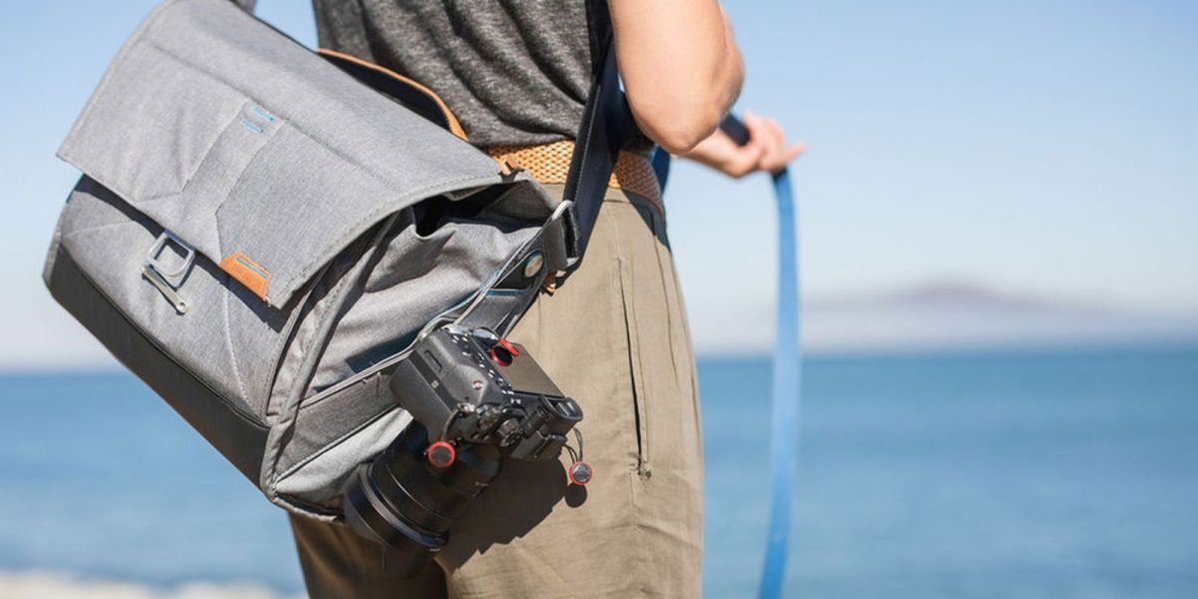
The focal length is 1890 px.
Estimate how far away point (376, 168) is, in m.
1.221
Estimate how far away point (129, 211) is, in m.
1.340
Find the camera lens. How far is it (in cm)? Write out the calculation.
Location: (414, 497)
Edge pixels: (358, 533), (490, 447)
Span in pixels = sqrt((490 - 358)**2 + (533 - 447)**2) = 158 px
True span ~ 10.2 cm
Depth = focal length * true span / span in pixels = 1890 * 10.2 / 158 = 122.0 cm
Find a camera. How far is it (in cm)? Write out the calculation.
Location: (456, 439)
Edge pixels: (370, 538), (531, 355)
Span in pixels = sqrt((531 - 370)**2 + (538 - 355)**2) = 244 px
True span ~ 15.4 cm
Depth = focal length * true span / span in pixels = 1890 * 15.4 / 244 = 119.3 cm
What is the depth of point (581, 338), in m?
1.266
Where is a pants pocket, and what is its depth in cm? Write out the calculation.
Location: (636, 369)
Edge pixels: (624, 257), (646, 477)
Span in pixels = sqrt((646 - 624)**2 + (477 - 257)**2) = 221 px
True span ~ 14.8 cm
Depth = focal length * true span / span in pixels = 1890 * 14.8 / 221 = 126.6 cm
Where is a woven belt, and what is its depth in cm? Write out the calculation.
Location: (559, 166)
Edge pixels: (486, 150), (660, 186)
Span in pixels = sqrt((660 - 486)**2 + (186 - 150)**2) = 178 px
True span ~ 12.3 cm
Depth = focal length * true span / span in pixels = 1890 * 12.3 / 178 = 130.6 cm
